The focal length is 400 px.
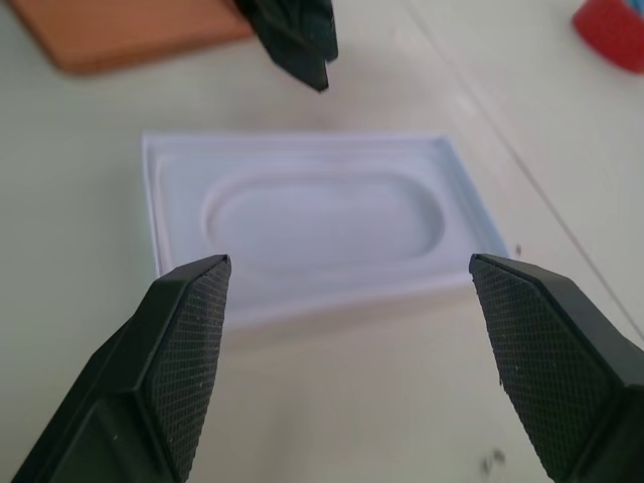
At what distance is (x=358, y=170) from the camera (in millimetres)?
258

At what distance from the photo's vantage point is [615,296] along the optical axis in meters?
0.27

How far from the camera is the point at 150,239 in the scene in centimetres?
18.7

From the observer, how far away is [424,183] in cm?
27.0

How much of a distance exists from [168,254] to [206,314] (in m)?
0.11

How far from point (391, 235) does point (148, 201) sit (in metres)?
0.14

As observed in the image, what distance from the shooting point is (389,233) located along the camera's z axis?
0.773 feet

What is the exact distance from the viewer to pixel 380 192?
9.98 inches

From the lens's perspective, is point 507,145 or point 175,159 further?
point 507,145

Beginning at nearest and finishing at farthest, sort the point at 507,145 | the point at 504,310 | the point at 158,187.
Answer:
the point at 504,310 < the point at 158,187 < the point at 507,145

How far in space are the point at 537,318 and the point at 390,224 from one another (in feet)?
0.56

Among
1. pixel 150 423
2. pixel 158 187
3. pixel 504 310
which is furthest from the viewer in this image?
pixel 158 187

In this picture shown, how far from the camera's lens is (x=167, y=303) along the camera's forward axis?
0.07m

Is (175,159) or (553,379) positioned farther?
(175,159)

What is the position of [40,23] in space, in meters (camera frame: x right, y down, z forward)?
(-0.161, -0.127, 0.229)

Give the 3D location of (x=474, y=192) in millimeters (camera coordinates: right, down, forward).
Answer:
(112, -35, 282)

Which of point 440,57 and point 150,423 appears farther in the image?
point 440,57

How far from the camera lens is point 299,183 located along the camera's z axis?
0.24m

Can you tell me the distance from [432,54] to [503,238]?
0.21 m

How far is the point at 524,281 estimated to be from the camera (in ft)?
0.25

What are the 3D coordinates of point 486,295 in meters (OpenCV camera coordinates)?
(0.041, 0.013, 0.095)

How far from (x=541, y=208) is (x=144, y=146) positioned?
0.28m
